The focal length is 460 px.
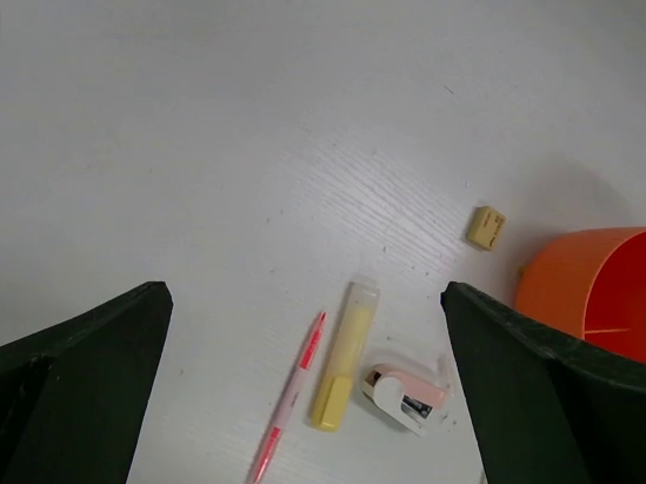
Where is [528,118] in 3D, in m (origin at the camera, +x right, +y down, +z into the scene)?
(0.186, -0.112, 0.413)

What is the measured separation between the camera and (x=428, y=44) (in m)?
0.39

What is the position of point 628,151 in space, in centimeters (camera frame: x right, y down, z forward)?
(29.9, -8.9, 44.4)

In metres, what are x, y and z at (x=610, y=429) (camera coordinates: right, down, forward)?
(0.040, 0.026, 0.064)

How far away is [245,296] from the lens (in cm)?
34.8

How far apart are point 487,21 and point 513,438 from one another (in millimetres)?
399

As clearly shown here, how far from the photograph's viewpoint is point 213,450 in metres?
0.34

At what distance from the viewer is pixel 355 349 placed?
0.35m

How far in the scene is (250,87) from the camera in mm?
348

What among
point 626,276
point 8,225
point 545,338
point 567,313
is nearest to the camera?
point 545,338

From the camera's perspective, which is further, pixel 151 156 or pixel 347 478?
pixel 347 478

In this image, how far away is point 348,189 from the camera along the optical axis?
369 mm

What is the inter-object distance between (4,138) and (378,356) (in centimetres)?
31.3

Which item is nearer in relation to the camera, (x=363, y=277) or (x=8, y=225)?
(x=8, y=225)

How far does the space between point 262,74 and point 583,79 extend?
303 millimetres

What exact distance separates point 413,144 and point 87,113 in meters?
0.25

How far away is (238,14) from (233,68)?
0.04 meters

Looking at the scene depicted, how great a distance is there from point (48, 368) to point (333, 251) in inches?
11.30

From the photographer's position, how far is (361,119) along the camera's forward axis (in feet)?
1.22

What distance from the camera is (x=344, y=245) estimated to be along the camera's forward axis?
36.8 cm

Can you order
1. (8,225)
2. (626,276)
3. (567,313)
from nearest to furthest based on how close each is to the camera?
(8,225) < (567,313) < (626,276)

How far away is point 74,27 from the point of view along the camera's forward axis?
31.5 centimetres

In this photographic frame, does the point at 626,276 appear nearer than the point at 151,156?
No
